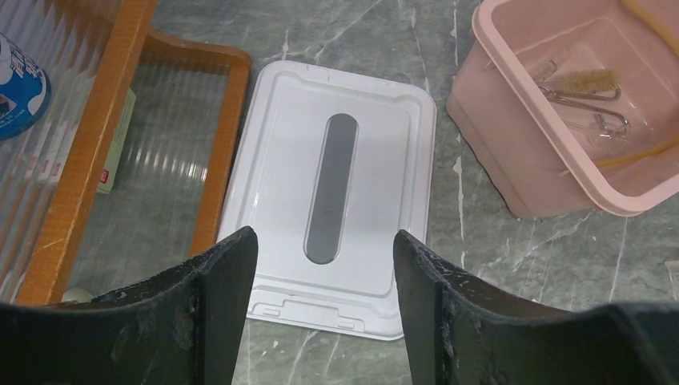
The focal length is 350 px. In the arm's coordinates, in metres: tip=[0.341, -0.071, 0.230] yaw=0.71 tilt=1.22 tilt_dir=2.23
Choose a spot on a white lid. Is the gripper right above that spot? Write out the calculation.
White lid: at (271, 176)
Going straight down, the gripper lands at: (308, 279)
Error right in the image ≈ -0.042 m
Error up in the image ≈ 0.105 m
Image right, in the arm's axes = (cos(yaw), sin(yaw)) = (cos(0.71), sin(0.71)) = (0.758, 0.652)
Image up, in the arm's axes = (-sin(yaw), cos(yaw)) = (-0.652, 0.758)
Move = error right × image right + error up × image up = -0.042 × (0.758, 0.652) + 0.105 × (-0.652, 0.758) = (-0.100, 0.052) m
Target = tip + move = (0.341, -0.071) + (-0.100, 0.052) = (0.241, -0.019) m
Length of the move = √((-0.100)² + 0.052²) = 0.113 m
Lined up (within 0.02 m)? 0.113 ≥ 0.02, so no
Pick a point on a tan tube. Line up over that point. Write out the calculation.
Tan tube: at (640, 154)
Going straight down, the gripper lands at: (308, 279)
Error right in the image ≈ 0.376 m
Error up in the image ≈ 0.141 m
Image right, in the arm's axes = (cos(yaw), sin(yaw)) = (cos(0.71), sin(0.71)) = (0.758, 0.652)
Image up, in the arm's axes = (-sin(yaw), cos(yaw)) = (-0.652, 0.758)
Move = error right × image right + error up × image up = 0.376 × (0.758, 0.652) + 0.141 × (-0.652, 0.758) = (0.193, 0.352) m
Target = tip + move = (0.341, -0.071) + (0.193, 0.352) = (0.534, 0.281) m
Length of the move = √(0.193² + 0.352²) = 0.401 m
Lined up to begin with (within 0.02 m)? 0.401 ≥ 0.02, so no
